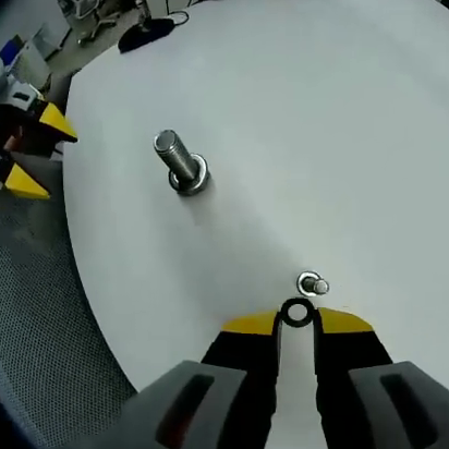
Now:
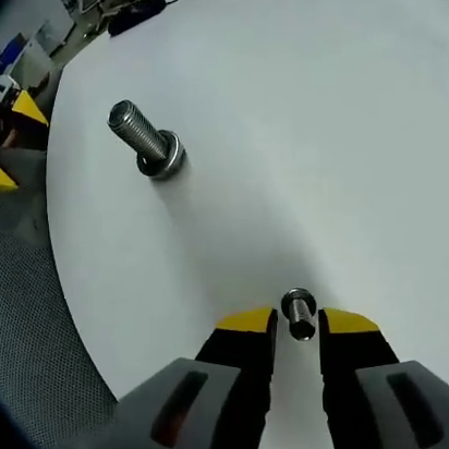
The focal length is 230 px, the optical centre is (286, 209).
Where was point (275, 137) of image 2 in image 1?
[286, 166]
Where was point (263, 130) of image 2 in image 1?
[276, 159]
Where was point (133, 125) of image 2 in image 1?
[175, 151]
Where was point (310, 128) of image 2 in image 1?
[314, 159]
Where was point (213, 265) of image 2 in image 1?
[234, 269]
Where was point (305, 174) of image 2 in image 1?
[310, 198]
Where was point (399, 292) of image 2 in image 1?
[382, 293]
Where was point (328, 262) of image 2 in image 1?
[327, 267]
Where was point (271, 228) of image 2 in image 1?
[283, 240]
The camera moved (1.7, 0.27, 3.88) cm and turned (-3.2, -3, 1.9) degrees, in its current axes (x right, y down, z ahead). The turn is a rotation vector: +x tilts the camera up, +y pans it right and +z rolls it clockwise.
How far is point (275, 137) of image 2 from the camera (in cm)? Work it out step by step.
Same point in image 1: (286, 166)
Lens distortion: small
With the camera's turn undone = (286, 166) rotated by (3.2, 3, -1.9) degrees = (296, 152)
Disparity in x = 296 − 275 = 21 px
Pixels from centre = 296 − 286 = 10 px
Depth = (focal length × move right − pixels from centre × move ahead) / disparity = (230 × 1.7 − 10 × 3.88) / 21 = (391 − 38.8) / 21 = 352.2 / 21 = 16.8 cm
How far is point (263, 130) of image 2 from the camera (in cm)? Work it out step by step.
Same point in image 1: (276, 159)
Lens distortion: small
With the camera's turn undone = (276, 159) rotated by (3.2, 3, -1.9) degrees = (286, 146)
Disparity in x = 286 − 263 = 23 px
Pixels from centre = 286 − 286 = 0 px
Depth = (focal length × move right − pixels from centre × move ahead) / disparity = (230 × 1.7 − 0 × 3.88) / 23 = (391 − 0) / 23 = 391 / 23 = 17.0 cm
